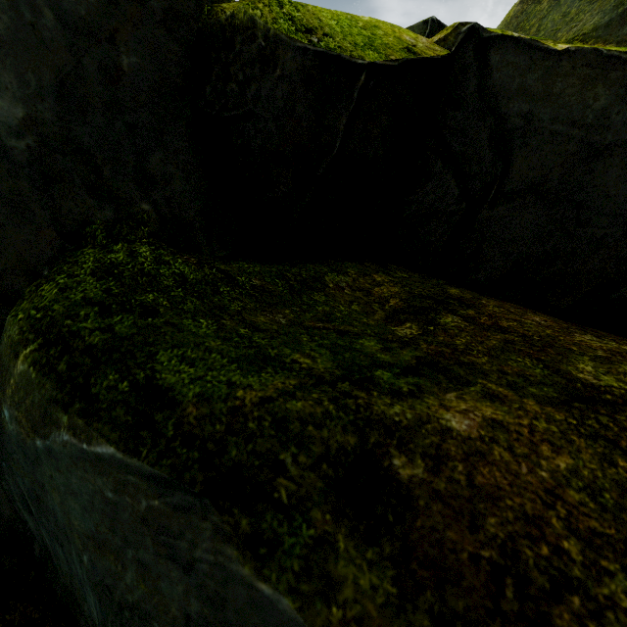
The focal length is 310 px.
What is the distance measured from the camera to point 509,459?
55 centimetres

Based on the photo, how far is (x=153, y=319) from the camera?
0.82m

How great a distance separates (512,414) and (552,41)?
2.39 meters

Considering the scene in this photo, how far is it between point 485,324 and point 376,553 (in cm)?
82

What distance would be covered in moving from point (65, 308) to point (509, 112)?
1.91 metres

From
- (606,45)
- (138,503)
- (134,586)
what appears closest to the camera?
(138,503)

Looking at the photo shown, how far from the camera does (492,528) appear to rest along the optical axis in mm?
475

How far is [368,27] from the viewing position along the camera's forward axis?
1.27 m

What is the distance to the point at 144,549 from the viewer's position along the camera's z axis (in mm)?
604

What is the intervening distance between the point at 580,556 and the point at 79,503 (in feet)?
3.14

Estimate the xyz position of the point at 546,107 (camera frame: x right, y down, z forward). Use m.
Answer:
(1.07, -0.95, 1.44)

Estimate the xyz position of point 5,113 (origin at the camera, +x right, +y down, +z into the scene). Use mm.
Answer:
(-877, -570, 892)

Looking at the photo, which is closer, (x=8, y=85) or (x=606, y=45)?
(x=8, y=85)

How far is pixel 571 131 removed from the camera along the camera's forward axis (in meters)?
1.47

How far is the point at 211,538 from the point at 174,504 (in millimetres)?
89

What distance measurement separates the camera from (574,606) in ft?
1.36

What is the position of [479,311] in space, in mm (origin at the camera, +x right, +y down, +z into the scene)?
(623, -9, 1176)

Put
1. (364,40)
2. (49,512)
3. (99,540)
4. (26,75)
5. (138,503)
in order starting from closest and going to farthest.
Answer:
(138,503) < (99,540) < (49,512) < (26,75) < (364,40)

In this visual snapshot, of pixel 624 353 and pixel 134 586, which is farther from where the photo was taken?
pixel 624 353

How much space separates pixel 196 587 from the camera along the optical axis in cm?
54

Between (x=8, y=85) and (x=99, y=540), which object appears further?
(x=8, y=85)

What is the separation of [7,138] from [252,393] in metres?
1.05

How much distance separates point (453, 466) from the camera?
1.76ft
